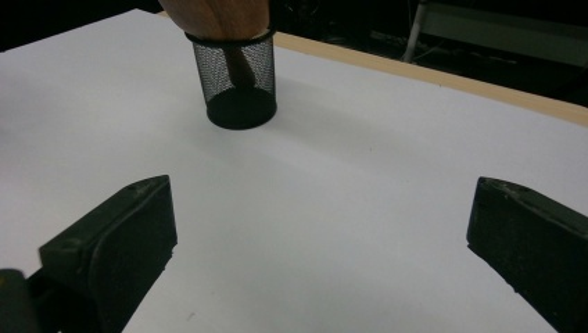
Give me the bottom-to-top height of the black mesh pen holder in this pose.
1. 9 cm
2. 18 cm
1.
